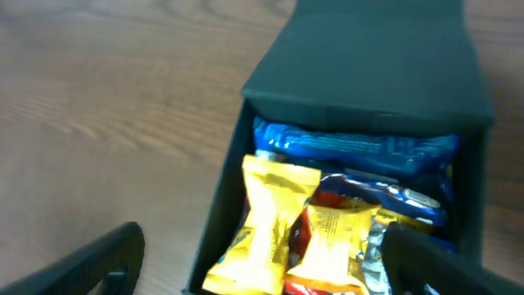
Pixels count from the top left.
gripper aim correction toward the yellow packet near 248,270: 1 cm left and 10 cm down
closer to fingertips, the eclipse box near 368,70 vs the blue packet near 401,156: The blue packet
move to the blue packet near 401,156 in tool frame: 12 cm right, 3 cm down and 12 cm forward
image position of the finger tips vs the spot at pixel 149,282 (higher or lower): Higher
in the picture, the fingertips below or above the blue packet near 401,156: Below
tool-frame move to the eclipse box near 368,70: 10 cm right, 3 cm up and 19 cm forward
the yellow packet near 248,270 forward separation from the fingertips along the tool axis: 7 cm
